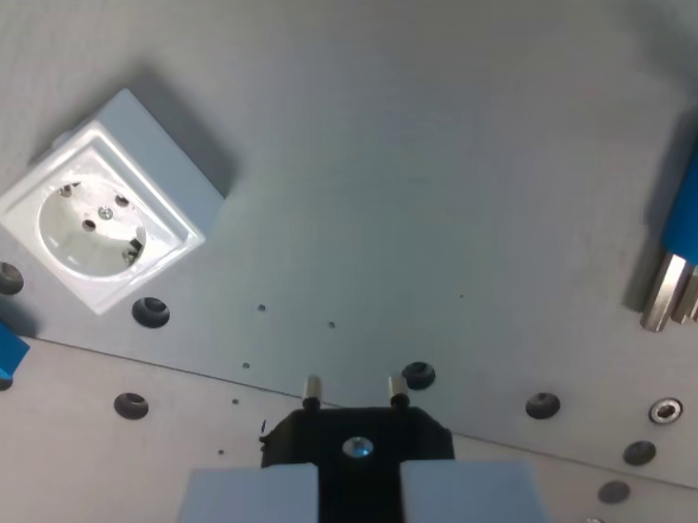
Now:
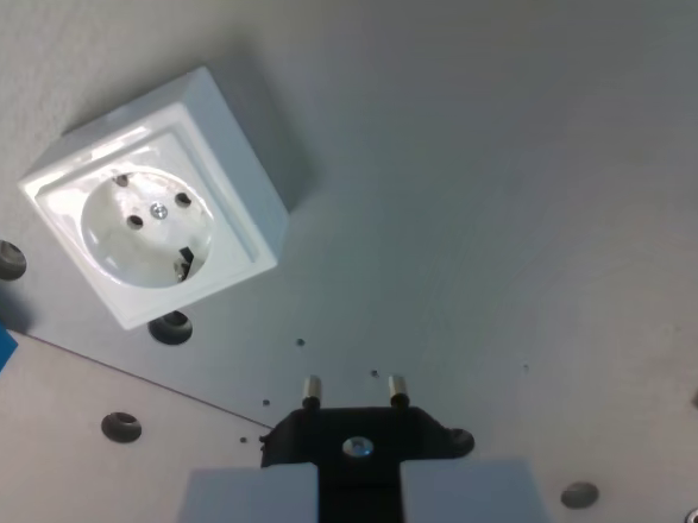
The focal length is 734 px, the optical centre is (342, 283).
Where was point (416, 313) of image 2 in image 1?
[354, 266]
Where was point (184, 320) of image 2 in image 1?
[163, 305]
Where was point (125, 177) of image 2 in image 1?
[67, 189]
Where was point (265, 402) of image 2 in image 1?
[245, 365]
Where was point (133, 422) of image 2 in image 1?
[142, 401]
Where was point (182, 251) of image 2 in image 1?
[131, 242]
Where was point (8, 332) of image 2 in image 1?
[20, 337]
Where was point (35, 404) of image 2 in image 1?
[56, 397]
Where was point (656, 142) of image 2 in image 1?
[523, 79]
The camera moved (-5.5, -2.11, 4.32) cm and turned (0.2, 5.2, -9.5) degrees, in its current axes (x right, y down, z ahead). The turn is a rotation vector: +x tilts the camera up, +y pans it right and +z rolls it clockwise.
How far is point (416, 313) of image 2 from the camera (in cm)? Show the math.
In image 1: (354, 266)
Lens distortion: small
Corrected for the turn = (354, 266) rotated by (-0.2, -5.2, 9.5) degrees = (290, 265)
Shift in x = 290 - 416 = -126 px
Pixels from centre = 290 - 342 = -52 px
Depth = (focal length * move right - pixels from centre * move ahead) / shift = (734 * (-5.5) - (-52) * 4.32) / (-126) = (-4037 - (-224.64)) / (-126) = -3812.36 / (-126) = 30.3 cm
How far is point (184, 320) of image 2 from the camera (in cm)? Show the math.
In image 1: (163, 305)
Lens distortion: small
Corrected for the turn = (163, 305) rotated by (-0.2, -5.2, 9.5) degrees = (89, 272)
Shift in x = 89 - 184 = -95 px
Pixels from centre = 89 - 342 = -253 px
Depth = (focal length * move right - pixels from centre * move ahead) / shift = (734 * (-5.5) - (-253) * 4.32) / (-95) = (-4037 - (-1092.96)) / (-95) = -2944.04 / (-95) = 31.0 cm
